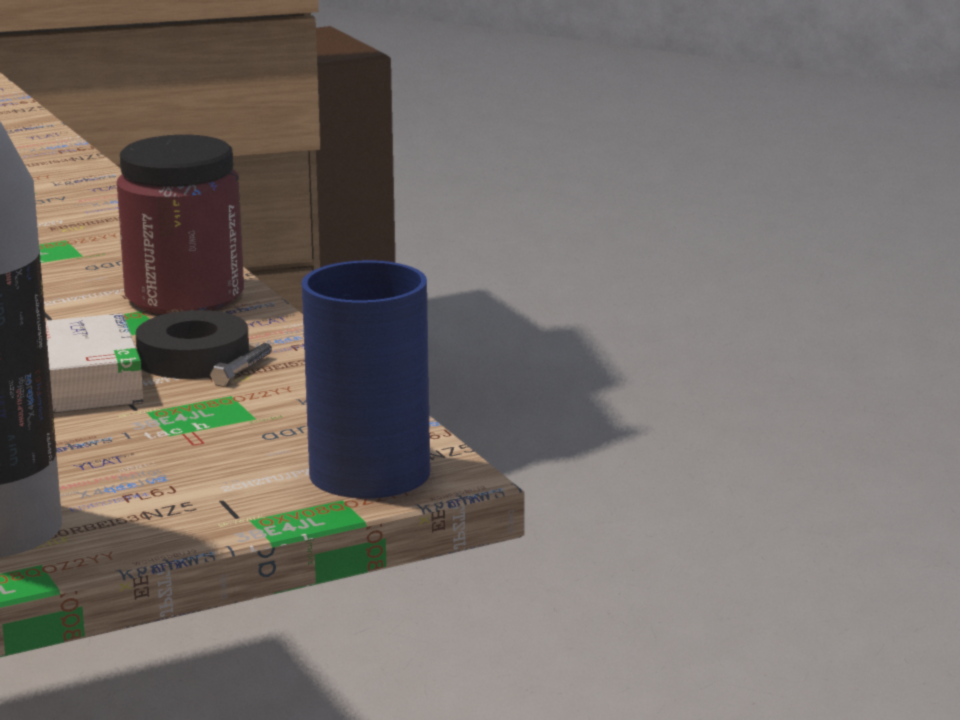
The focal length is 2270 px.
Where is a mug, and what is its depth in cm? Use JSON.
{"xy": [367, 378], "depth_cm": 119.1}
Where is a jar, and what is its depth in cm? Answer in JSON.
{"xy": [180, 224], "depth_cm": 145.4}
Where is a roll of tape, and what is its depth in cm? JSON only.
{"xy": [190, 343], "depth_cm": 138.1}
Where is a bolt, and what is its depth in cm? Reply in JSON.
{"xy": [246, 360], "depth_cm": 138.3}
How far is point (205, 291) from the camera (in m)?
1.475
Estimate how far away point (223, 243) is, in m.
1.474
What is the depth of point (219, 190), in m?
1.459
